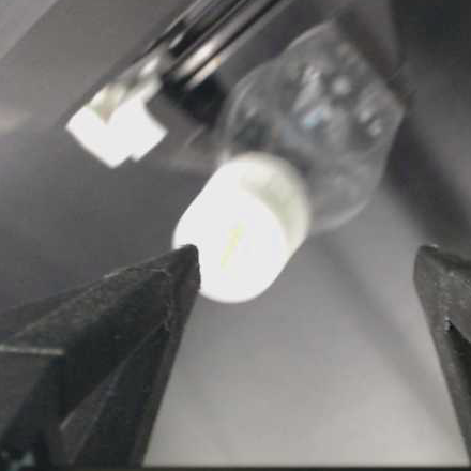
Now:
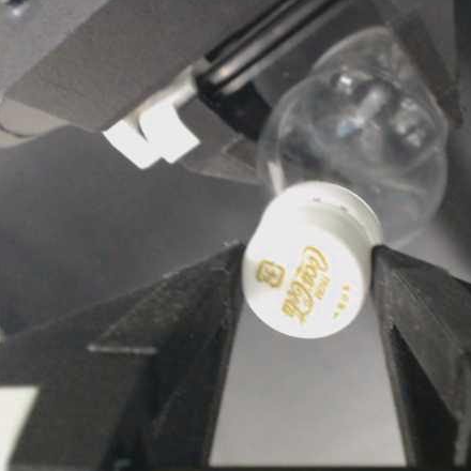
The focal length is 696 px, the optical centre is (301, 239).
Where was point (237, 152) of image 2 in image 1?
[201, 146]
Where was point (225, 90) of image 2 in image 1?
[190, 84]
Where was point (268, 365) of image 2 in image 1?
[254, 347]
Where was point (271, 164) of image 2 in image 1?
[228, 151]
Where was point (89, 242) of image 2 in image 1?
[80, 236]
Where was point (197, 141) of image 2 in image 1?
[162, 136]
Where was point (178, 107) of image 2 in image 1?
[145, 102]
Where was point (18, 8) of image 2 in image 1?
out of view
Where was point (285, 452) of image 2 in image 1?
[275, 430]
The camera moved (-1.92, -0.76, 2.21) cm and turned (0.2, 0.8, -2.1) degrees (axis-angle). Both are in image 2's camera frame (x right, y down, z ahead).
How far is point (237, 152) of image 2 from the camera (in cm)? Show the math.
In image 1: (201, 146)
Lens distortion: small
Without the rotation = (201, 146) rotated by (-0.2, -0.8, 2.1) degrees = (195, 144)
Shift in x = 195 - 237 = -42 px
Pixels from centre = 195 - 301 = -106 px
Depth = (focal length * move right - pixels from centre * move ahead) / shift = (696 * (-1.92) - (-106) * 2.21) / (-42) = (-1336.32 - (-234.26)) / (-42) = -1102.06 / (-42) = 26.2 cm
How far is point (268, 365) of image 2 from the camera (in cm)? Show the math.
In image 1: (254, 347)
Lens distortion: small
Without the rotation = (254, 347) rotated by (-0.2, -0.8, 2.1) degrees = (240, 348)
Shift in x = 240 - 268 = -28 px
Pixels from centre = 240 - 301 = -61 px
Depth = (focal length * move right - pixels from centre * move ahead) / shift = (696 * (-1.92) - (-61) * 2.21) / (-28) = (-1336.32 - (-134.81)) / (-28) = -1201.51 / (-28) = 42.9 cm
